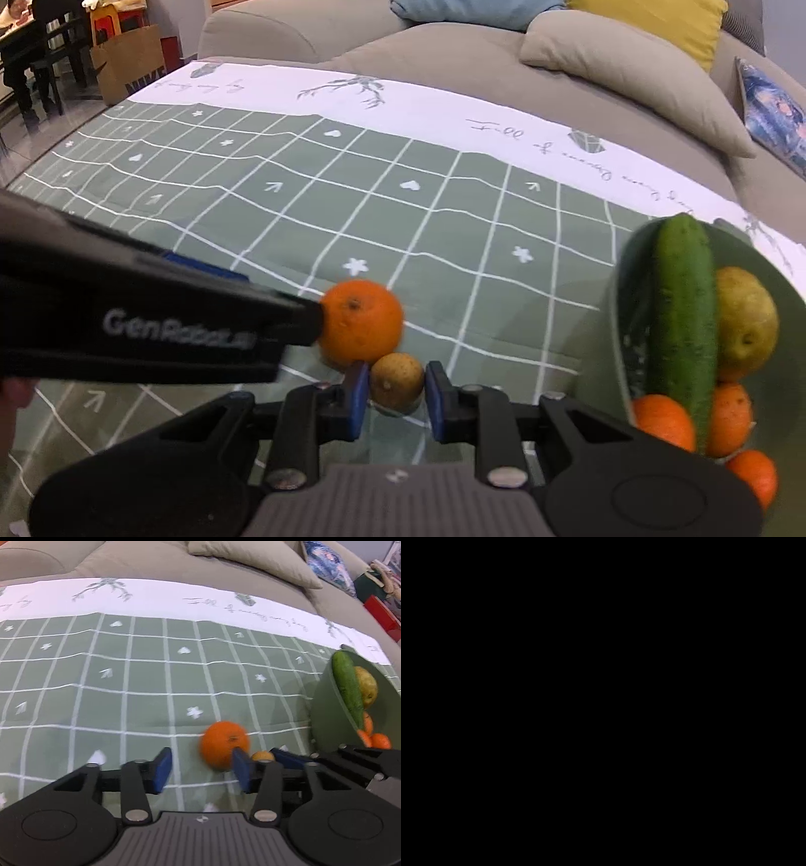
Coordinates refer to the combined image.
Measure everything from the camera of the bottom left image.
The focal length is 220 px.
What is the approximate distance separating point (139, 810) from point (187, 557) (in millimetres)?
618

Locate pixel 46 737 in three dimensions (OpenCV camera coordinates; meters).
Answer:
(-0.142, 0.031, 0.164)

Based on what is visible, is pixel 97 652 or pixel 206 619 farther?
pixel 206 619

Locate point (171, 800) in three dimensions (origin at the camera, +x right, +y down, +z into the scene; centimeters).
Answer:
(-2.5, 8.2, 17.0)

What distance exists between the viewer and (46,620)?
0.256 m

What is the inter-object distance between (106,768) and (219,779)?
0.101 m

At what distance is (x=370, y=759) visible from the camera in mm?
124

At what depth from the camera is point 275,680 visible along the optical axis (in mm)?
283

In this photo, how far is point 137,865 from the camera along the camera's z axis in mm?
41

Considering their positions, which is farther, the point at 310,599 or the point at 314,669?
the point at 310,599

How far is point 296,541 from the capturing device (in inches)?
33.43

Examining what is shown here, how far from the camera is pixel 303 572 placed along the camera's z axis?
0.551 m

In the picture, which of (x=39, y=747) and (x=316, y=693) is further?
(x=316, y=693)

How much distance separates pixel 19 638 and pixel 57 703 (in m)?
0.153

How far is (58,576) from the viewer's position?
1.179 ft

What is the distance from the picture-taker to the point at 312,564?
30.05 inches

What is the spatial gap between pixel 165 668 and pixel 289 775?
19.5 centimetres
